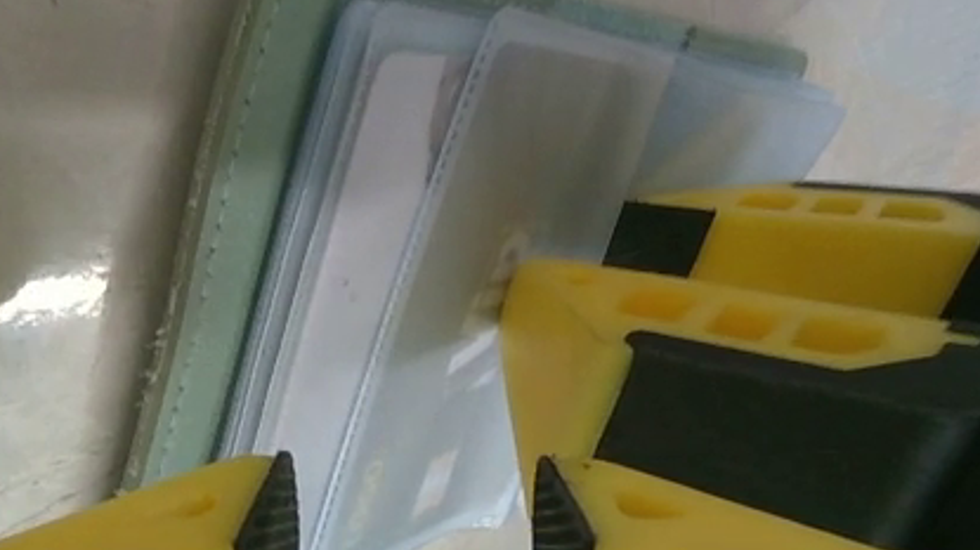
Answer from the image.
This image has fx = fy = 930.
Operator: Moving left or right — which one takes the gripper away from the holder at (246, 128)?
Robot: Right.
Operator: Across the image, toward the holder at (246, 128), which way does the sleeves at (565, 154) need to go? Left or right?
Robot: Left.
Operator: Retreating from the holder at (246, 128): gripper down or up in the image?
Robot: Down.
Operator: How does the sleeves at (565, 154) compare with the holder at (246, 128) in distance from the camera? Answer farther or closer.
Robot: Farther.
